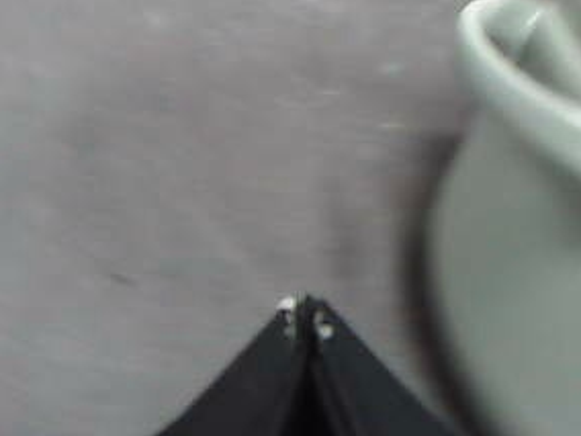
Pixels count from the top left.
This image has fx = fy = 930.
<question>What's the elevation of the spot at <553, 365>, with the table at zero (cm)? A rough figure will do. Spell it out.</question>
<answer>Five centimetres</answer>
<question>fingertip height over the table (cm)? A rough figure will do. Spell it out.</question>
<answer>Twelve centimetres</answer>
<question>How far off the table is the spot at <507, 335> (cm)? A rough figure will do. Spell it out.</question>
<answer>Four centimetres</answer>
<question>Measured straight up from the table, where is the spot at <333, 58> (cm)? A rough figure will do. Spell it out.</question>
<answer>Zero centimetres</answer>
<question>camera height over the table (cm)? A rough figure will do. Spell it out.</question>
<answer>Twenty-two centimetres</answer>
